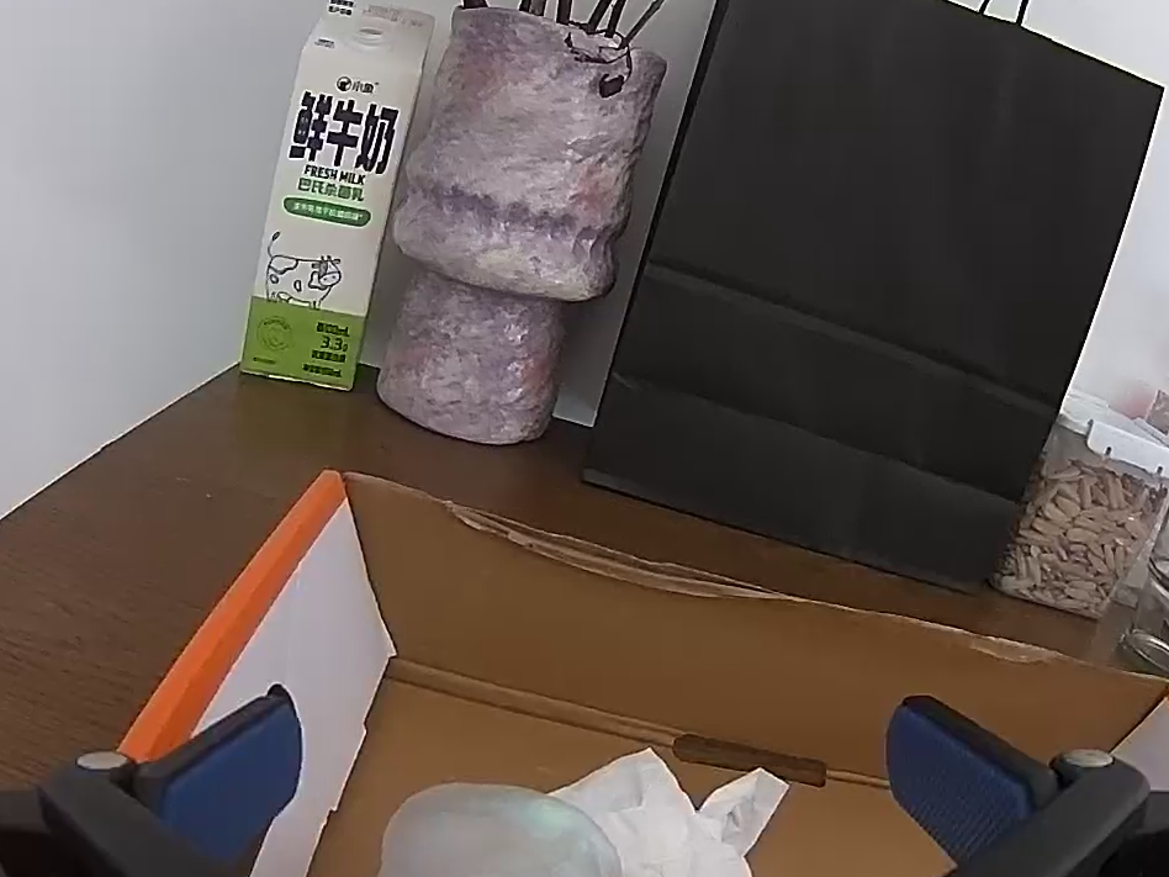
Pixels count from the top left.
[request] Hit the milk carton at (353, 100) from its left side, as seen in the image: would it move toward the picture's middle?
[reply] yes
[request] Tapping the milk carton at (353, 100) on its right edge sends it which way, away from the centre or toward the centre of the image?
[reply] away from the centre
